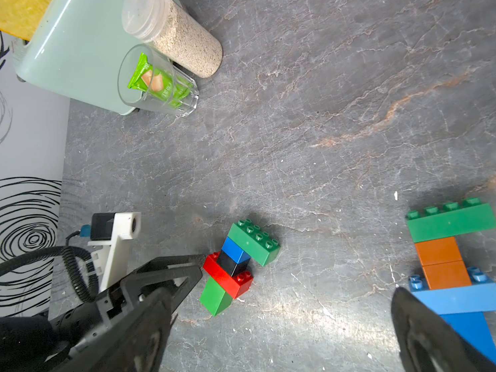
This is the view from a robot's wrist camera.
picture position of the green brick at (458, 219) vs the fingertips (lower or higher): Higher.
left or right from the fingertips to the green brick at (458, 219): Right.
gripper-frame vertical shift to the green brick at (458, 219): Down by 3.4 cm.
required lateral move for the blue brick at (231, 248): Left.
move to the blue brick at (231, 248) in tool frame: Left by 6.8 cm, down by 13.0 cm and forward by 15.9 cm.
